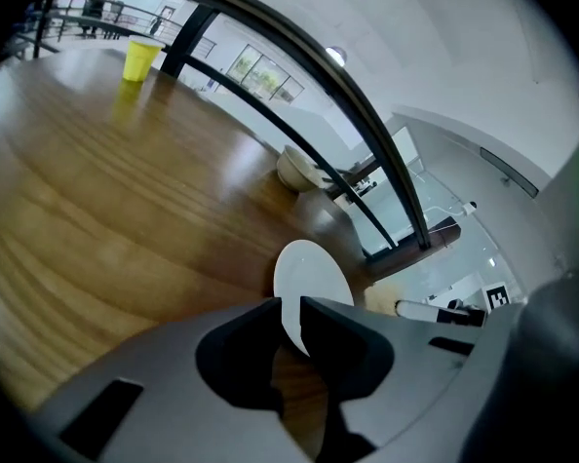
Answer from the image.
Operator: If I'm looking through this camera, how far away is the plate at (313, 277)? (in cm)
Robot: approx. 20.6 centimeters
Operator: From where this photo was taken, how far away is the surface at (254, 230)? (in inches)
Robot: approx. 6.6 inches
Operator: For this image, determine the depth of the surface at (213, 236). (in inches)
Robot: approx. 5.0 inches
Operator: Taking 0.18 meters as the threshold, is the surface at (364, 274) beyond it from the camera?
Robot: yes
